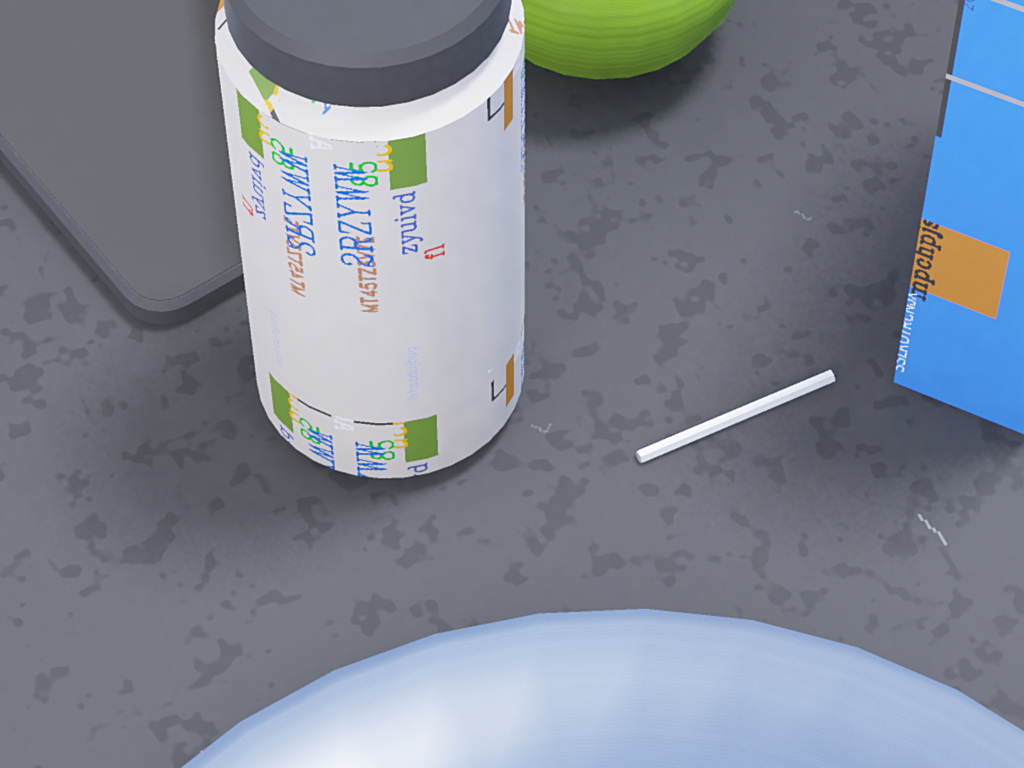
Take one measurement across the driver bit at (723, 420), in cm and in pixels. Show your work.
Actual size: about 5.0 cm
Edge pixels: (637, 457), (833, 375)
Apparent size = sqrt((833 - 637)^2 + (457 - 375)^2) = 212 px
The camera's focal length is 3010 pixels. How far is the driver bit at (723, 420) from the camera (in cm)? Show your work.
Depth = focal length * actual size / apparent size = 3010 * 5.0 / 212 = 71.0 cm
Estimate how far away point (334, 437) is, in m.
0.651
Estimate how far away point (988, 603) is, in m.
0.648
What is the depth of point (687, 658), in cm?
62.0
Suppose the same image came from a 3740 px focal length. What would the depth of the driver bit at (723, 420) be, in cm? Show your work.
Depth = focal length * actual size / apparent size = 3740 * 5.0 / 212 = 88.2 cm
